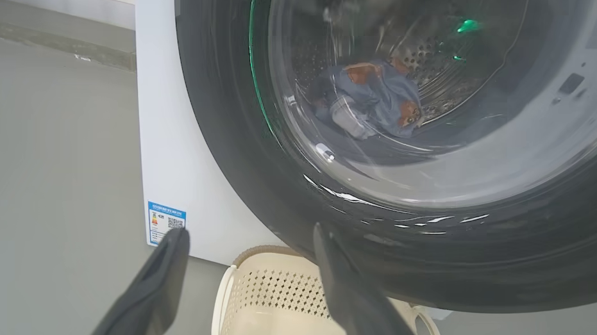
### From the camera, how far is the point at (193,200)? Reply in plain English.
The point at (193,200) is at a depth of 48.1 cm.

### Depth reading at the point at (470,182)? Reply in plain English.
The distance between the lens and the point at (470,182) is 44.8 cm.

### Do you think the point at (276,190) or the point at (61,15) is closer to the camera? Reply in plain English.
From the camera's viewpoint, the closer of the point at (276,190) and the point at (61,15) is the point at (276,190).

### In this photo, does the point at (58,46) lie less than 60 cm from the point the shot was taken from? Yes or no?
no

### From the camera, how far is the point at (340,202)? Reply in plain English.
The depth at the point at (340,202) is 42.9 cm.

